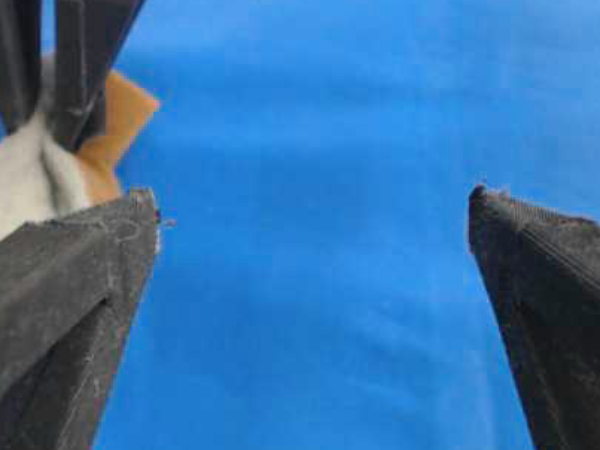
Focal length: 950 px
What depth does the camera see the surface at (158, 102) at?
About 36.1 cm.
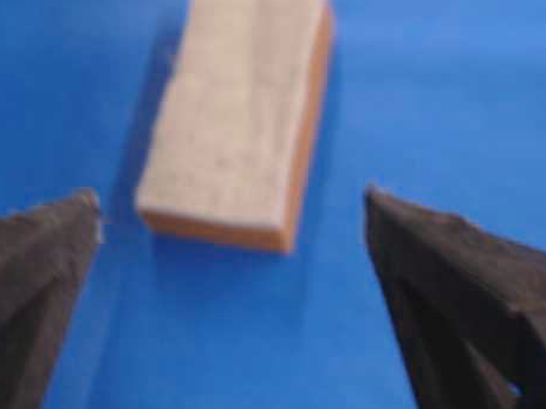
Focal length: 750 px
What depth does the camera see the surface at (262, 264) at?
About 28.4 cm.
